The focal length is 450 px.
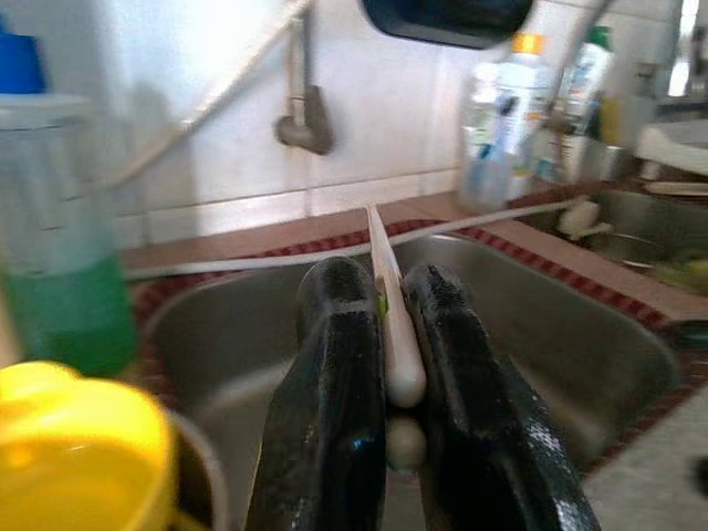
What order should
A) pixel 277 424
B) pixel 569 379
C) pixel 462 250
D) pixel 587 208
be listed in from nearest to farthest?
pixel 277 424 → pixel 569 379 → pixel 462 250 → pixel 587 208

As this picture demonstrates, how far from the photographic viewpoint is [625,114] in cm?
79.5

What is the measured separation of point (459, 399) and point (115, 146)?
0.432m

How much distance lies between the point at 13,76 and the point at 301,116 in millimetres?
264

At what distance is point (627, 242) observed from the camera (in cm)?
82.5

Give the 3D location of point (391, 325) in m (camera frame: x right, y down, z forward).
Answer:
(0.006, 0.011, 0.082)

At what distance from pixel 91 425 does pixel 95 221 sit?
11.1 centimetres

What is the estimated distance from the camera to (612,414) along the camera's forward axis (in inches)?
17.86

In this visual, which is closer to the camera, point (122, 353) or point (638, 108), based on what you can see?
point (122, 353)

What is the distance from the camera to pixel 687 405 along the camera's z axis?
0.939 ft

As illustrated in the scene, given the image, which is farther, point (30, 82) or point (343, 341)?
point (30, 82)

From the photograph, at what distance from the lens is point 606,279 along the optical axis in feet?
1.561

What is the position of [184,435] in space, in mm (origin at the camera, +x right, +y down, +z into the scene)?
(-87, 85, 219)

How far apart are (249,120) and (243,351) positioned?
24.2 cm

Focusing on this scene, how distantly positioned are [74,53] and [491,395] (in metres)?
0.431

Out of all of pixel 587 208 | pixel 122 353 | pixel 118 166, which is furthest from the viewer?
pixel 587 208

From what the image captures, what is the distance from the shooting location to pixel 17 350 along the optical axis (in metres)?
0.258

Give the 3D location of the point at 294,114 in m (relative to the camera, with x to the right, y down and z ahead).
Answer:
(-0.067, -0.154, 0.463)

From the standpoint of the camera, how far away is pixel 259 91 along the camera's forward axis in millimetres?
458

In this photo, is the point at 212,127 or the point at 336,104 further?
the point at 336,104

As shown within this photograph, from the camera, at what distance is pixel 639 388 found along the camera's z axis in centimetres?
42.1

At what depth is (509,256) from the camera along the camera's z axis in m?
0.528

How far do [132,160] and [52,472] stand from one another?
0.976ft
